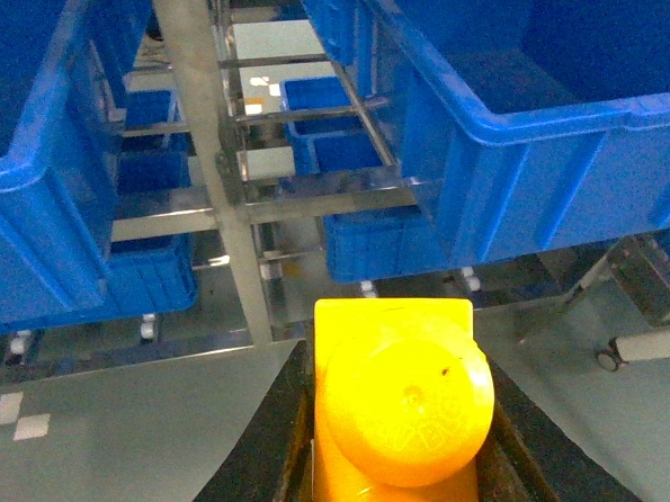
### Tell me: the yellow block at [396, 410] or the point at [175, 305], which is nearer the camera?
The yellow block at [396, 410]

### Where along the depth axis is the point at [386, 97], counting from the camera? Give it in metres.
~0.548 metres

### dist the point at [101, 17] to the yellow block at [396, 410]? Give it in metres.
~0.611 metres

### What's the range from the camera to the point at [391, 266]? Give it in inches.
~36.3 inches

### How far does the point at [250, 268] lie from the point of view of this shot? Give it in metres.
~0.623 metres

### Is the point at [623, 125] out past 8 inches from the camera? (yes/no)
Yes

